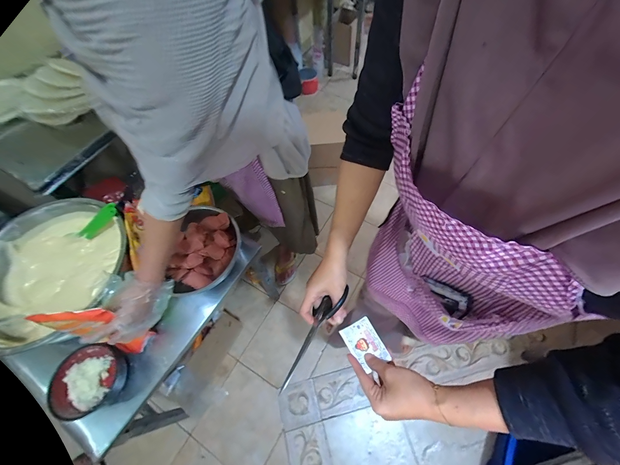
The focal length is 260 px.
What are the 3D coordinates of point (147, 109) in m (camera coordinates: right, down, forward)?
(-0.196, -0.148, 0.314)

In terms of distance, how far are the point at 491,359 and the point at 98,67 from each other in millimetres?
1440

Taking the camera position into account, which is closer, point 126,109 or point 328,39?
point 126,109

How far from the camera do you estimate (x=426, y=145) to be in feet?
0.743

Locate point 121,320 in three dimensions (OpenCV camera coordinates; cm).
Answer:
(-35.0, 16.4, 48.4)

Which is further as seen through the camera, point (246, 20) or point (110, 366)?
point (110, 366)

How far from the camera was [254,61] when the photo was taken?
0.439 metres

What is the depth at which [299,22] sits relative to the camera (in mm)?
1969

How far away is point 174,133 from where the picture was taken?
348 millimetres

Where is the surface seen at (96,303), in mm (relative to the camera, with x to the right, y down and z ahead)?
(-485, 161, 593)

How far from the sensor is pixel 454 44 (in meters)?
0.163

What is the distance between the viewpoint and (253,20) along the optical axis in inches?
15.93

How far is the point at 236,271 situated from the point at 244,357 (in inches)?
24.56

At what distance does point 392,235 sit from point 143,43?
49.8 cm

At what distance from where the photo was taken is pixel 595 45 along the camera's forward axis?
4.85 inches

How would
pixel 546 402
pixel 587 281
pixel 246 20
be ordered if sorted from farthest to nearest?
pixel 246 20 → pixel 546 402 → pixel 587 281

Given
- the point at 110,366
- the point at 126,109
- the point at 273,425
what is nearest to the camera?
the point at 126,109

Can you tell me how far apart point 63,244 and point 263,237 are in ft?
2.636

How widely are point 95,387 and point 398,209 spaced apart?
0.815 m

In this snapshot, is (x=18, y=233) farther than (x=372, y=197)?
Yes

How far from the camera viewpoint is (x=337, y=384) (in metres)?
1.087

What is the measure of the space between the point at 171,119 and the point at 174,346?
58.3cm

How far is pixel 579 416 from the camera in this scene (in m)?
0.242
